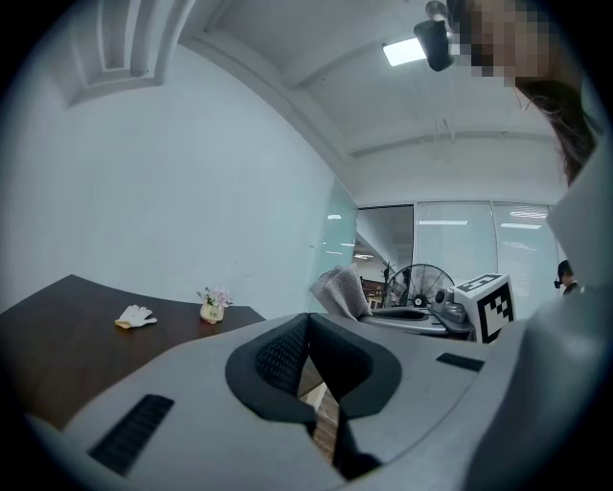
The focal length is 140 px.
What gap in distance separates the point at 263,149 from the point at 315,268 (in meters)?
1.38

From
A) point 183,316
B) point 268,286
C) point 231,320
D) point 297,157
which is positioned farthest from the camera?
point 297,157

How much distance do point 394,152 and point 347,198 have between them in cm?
148.2

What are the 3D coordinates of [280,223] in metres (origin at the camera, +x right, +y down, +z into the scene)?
(-0.269, -0.198, 1.337)

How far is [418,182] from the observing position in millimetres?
2018

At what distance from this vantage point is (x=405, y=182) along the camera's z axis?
84.60 inches

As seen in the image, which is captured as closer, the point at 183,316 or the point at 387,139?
the point at 183,316

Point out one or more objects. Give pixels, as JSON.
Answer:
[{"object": "fan", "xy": [420, 285]}]

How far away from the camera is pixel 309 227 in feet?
5.46

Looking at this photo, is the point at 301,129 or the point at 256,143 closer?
the point at 256,143

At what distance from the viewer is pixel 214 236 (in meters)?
0.89

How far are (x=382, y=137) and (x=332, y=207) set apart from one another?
6.250 ft

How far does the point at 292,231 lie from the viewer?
1463mm

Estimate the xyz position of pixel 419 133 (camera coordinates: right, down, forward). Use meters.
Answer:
(2.027, -2.049, 1.884)

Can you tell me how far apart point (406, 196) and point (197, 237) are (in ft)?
9.25

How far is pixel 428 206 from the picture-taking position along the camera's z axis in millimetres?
1884

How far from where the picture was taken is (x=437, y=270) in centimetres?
134.0

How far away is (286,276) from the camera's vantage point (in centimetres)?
140.9
